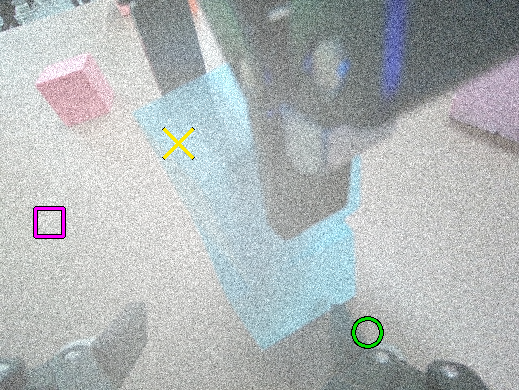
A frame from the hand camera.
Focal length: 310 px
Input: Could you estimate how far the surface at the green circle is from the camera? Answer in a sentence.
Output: It's 16.3 cm away.
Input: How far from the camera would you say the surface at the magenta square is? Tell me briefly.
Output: 28.4 cm from the camera.
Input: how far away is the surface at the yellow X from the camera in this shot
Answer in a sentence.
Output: I'd estimate 9.6 cm.
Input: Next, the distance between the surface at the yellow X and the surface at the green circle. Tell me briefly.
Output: Around 13.6 cm.
